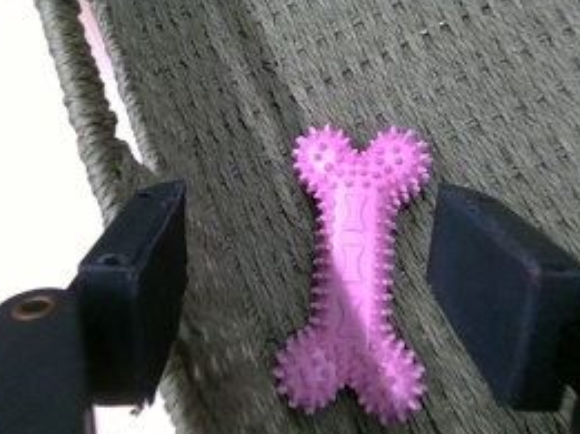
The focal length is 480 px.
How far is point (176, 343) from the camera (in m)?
0.093
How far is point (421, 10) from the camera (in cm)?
23.6
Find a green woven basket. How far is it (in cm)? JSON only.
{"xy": [512, 47], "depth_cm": 22.3}
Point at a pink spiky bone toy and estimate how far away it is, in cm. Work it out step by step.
Pixel: (356, 257)
Edges: (349, 389), (357, 149)
Span in the image = √((357 - 349)² + (389 - 149)²) = 240 px
Physical span ≈ 9.4 cm
Depth = focal length × physical span / span in the image = 480 × 9.4 / 240 = 18.8 cm
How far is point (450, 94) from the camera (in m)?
0.225
